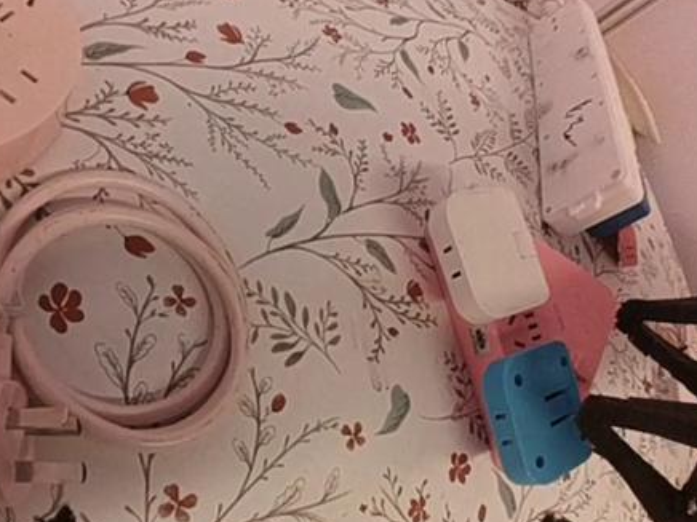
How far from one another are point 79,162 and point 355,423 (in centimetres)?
15.8

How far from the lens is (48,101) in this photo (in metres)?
0.163

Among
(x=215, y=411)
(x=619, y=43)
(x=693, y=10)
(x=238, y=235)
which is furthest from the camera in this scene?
(x=619, y=43)

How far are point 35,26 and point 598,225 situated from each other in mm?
431

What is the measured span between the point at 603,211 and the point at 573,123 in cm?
9.1

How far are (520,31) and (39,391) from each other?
0.589 metres

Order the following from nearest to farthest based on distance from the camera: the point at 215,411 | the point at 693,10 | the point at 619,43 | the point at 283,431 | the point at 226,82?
the point at 215,411 < the point at 283,431 < the point at 226,82 < the point at 693,10 < the point at 619,43

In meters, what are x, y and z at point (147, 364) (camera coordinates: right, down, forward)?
(-0.071, 0.037, 0.182)

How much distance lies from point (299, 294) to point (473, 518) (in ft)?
0.471

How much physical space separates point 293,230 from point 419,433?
4.42 inches

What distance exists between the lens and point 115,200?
197mm

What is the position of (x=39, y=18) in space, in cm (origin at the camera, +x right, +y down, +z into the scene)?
(-11.6, -9.4, 17.1)

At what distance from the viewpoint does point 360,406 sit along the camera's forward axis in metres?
0.233

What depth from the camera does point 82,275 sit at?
0.586 feet

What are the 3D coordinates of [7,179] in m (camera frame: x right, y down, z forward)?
(-0.123, -0.031, 0.170)

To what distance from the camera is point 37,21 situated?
0.170 meters

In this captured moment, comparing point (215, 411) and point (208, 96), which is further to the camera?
point (208, 96)

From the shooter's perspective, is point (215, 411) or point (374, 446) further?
point (374, 446)

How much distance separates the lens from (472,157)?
372mm

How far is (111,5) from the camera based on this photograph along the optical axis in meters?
0.230

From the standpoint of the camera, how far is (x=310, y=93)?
29.2 cm

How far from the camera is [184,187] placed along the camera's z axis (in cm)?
21.9
